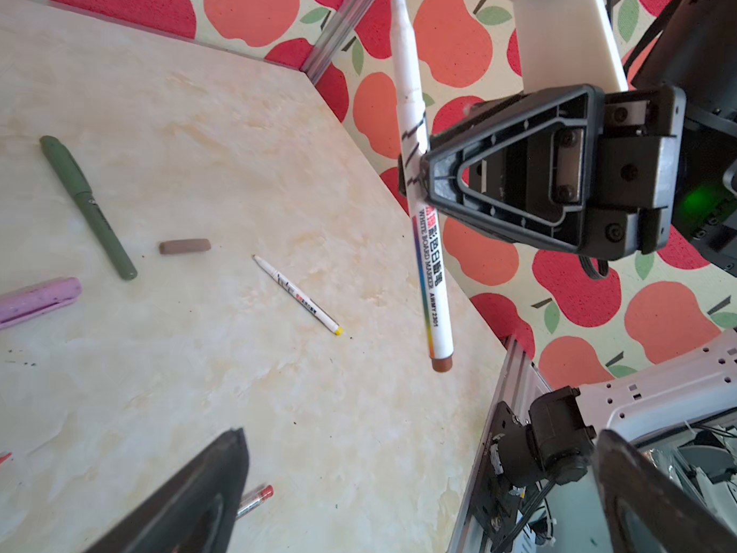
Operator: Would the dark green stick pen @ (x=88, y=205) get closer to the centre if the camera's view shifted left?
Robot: Yes.
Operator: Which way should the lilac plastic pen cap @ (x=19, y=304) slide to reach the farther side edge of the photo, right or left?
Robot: Right.
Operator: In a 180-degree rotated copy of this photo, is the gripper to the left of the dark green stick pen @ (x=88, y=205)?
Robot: Yes.
